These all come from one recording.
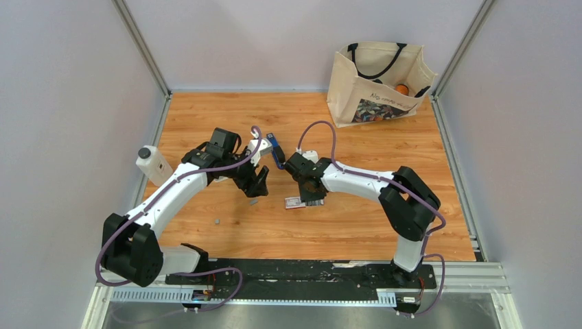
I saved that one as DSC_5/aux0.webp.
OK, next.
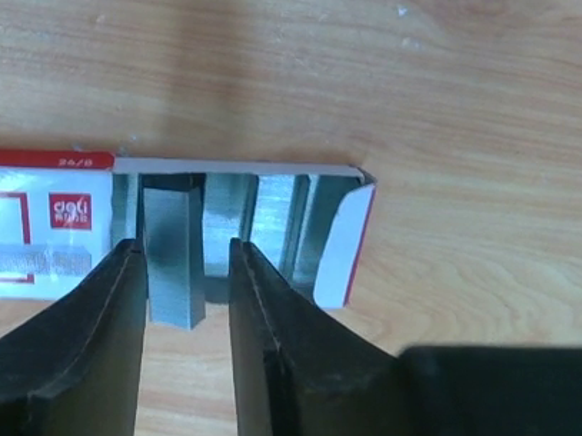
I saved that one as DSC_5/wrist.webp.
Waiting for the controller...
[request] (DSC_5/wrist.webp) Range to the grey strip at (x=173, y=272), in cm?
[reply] 15.4 cm
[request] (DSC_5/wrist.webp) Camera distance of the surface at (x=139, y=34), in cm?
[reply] 13.3 cm
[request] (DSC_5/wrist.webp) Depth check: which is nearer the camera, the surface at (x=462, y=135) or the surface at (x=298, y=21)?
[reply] the surface at (x=298, y=21)
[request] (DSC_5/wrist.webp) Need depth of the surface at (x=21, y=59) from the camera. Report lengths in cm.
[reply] 13.1 cm
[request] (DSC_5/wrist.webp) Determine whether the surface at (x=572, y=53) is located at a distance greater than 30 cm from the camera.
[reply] no
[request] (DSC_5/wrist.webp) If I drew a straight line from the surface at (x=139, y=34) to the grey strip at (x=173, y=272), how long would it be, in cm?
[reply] 5.9 cm
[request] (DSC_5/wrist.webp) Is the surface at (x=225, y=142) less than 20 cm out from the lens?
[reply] yes
